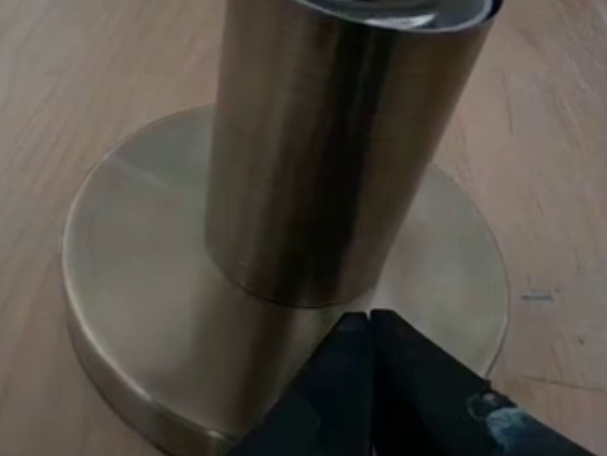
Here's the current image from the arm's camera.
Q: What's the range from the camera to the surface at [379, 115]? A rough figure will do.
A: about 9 cm
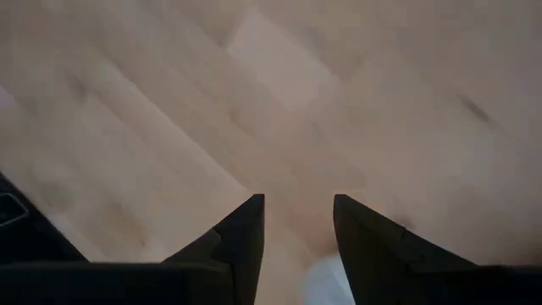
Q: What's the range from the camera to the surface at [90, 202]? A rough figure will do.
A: about 34 cm
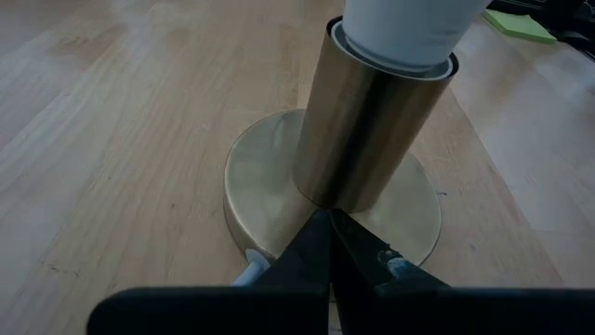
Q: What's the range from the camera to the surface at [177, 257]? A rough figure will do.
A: about 11 cm
